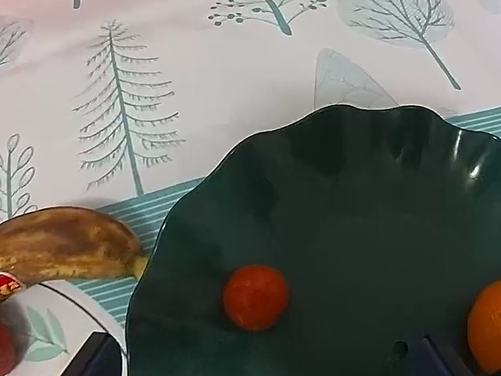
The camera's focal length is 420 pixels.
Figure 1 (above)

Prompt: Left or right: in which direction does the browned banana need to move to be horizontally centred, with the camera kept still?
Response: right

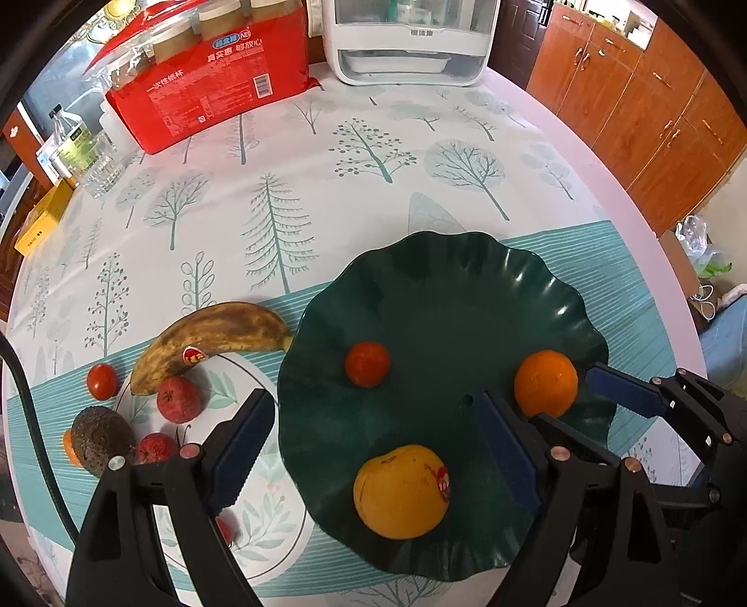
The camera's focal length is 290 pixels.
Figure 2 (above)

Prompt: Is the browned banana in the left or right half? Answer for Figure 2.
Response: left

